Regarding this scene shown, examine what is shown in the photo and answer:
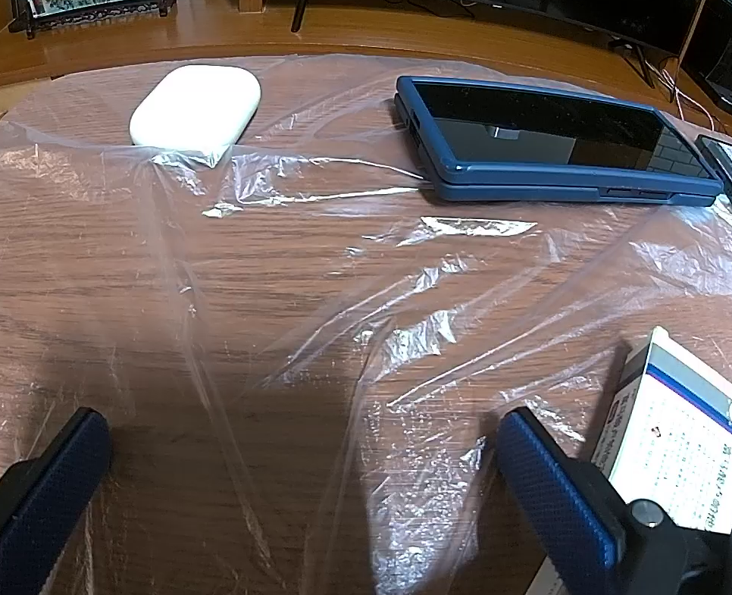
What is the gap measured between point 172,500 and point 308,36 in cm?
97.4

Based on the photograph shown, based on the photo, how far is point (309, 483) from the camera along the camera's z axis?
4.13 inches

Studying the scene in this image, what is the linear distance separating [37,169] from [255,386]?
0.136m

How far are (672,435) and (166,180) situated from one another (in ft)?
0.601

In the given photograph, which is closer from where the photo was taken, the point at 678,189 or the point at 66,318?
the point at 66,318

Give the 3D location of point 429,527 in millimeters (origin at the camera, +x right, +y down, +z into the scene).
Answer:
(17, 55, 102)

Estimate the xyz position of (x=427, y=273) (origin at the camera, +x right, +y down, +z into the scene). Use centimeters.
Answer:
(1.9, -0.7, 14.4)

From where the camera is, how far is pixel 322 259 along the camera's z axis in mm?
141

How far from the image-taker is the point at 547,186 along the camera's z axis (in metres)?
0.161

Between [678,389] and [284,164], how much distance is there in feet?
0.498

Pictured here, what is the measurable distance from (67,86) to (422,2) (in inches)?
43.30

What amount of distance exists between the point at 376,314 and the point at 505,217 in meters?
0.064

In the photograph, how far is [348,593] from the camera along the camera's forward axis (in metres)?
0.091

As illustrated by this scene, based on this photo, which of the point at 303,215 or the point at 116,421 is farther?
the point at 303,215

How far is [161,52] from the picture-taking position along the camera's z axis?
0.814 m

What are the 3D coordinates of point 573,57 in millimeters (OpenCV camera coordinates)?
(541, -589, 977)

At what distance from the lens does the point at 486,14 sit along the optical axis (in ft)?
3.377

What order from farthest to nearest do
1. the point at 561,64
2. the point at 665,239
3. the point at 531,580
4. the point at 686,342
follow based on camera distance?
the point at 561,64, the point at 665,239, the point at 686,342, the point at 531,580

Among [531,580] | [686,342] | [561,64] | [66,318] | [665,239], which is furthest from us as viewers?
[561,64]

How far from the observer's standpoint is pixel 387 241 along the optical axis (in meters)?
0.149

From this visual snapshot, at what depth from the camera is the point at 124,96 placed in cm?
18.4

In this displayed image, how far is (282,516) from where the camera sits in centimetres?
10.0

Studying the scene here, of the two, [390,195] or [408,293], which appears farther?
[390,195]
